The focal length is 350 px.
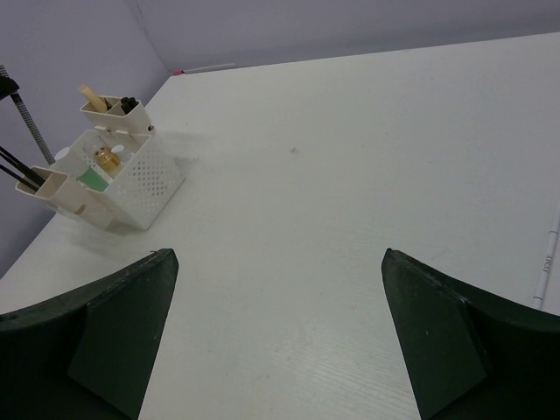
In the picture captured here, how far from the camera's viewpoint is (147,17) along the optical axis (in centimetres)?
81.4

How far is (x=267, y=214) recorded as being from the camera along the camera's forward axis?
484mm

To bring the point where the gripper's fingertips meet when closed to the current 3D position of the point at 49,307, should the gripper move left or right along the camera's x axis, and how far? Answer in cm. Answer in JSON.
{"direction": "left", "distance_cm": 5.6}

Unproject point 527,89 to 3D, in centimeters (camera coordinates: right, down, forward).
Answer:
(33.0, -15.7, 44.9)

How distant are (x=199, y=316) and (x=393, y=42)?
1.907ft

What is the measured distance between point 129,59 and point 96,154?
38.2cm

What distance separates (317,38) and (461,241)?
0.516 metres

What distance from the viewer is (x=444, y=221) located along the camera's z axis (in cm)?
38.0

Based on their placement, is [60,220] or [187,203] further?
[60,220]

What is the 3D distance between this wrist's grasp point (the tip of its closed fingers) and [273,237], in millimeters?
306

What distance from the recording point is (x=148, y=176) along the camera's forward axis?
21.29 inches

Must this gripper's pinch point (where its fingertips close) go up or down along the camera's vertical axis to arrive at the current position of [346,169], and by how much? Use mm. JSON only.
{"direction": "up", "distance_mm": 76}

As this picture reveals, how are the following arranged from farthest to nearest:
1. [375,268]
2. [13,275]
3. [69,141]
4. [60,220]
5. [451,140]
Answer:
[69,141] → [60,220] → [13,275] → [451,140] → [375,268]

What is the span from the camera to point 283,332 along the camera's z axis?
1.216 feet

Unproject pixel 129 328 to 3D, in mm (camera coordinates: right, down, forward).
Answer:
(-45, 37, 106)

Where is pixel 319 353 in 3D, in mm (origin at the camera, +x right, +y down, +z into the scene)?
(43, 145, 343)

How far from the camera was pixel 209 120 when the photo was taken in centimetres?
69.8

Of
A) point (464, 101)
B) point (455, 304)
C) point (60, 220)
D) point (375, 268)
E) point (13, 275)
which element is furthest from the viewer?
point (60, 220)

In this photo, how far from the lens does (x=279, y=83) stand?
2.251 feet

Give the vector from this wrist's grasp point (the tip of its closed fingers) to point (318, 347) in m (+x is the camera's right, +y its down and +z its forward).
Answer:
(0.042, 0.120, 0.198)

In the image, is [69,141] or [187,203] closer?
[187,203]

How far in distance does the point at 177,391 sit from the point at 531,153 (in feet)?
1.574

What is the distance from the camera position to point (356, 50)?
68.1 cm

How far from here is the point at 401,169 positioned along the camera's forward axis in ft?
1.463

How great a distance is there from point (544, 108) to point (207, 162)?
49.4cm

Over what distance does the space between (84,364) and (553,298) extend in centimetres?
36.3

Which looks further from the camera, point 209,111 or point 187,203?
point 209,111
